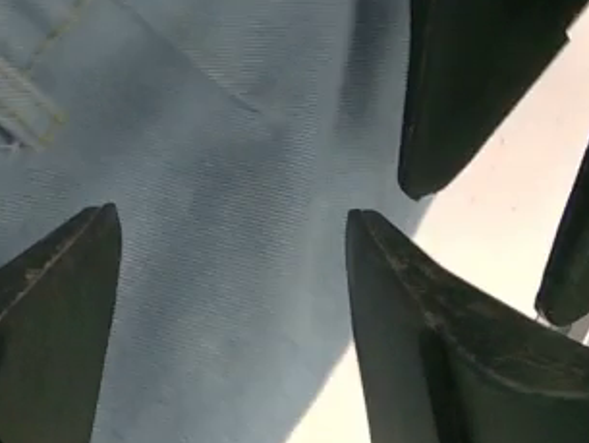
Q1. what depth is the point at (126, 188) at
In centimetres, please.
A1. about 20.1 centimetres

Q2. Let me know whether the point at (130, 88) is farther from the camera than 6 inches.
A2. yes

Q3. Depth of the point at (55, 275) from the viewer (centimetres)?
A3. about 10.6 centimetres

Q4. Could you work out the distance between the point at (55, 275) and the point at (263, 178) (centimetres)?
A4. about 11.9 centimetres

